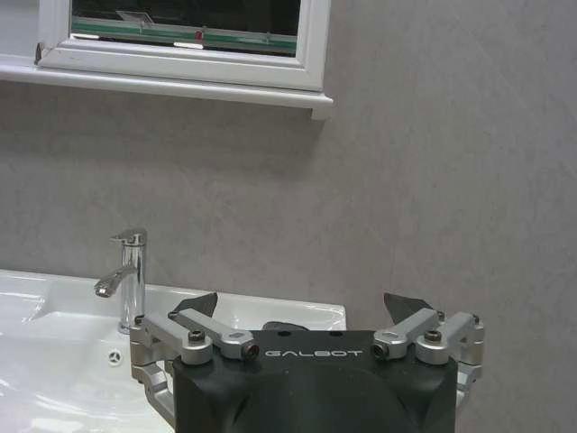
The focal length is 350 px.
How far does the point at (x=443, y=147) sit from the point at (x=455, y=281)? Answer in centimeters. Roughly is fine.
27

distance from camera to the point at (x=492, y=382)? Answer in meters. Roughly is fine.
0.72

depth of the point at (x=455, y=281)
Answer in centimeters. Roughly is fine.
71

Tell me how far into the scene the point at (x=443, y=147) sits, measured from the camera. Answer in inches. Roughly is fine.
27

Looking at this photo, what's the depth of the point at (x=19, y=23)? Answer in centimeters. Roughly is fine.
70

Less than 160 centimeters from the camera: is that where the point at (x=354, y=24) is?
yes

